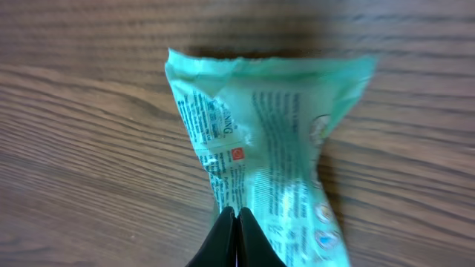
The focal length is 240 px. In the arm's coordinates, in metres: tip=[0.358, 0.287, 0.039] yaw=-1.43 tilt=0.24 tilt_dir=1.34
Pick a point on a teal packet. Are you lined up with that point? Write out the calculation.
Teal packet: at (263, 107)
Where the gripper would land: (250, 175)
Offset right in the image ≈ 0.004 m
Offset up in the image ≈ 0.037 m
Image right, in the arm's axes = (cos(yaw), sin(yaw)) = (cos(-1.43), sin(-1.43)) = (0.140, -0.990)
Image up, in the arm's axes = (-sin(yaw), cos(yaw)) = (0.990, 0.140)
Move = offset right · image right + offset up · image up = 0.004 · (0.140, -0.990) + 0.037 · (0.990, 0.140) = (0.037, 0.001) m
Target = tip + move = (0.358, 0.287) + (0.037, 0.001) = (0.395, 0.288) m
Distance to move = √(0.037² + 0.001²) = 0.037 m
Lined up (within 0.02 m)? 0.037 ≥ 0.02, so no
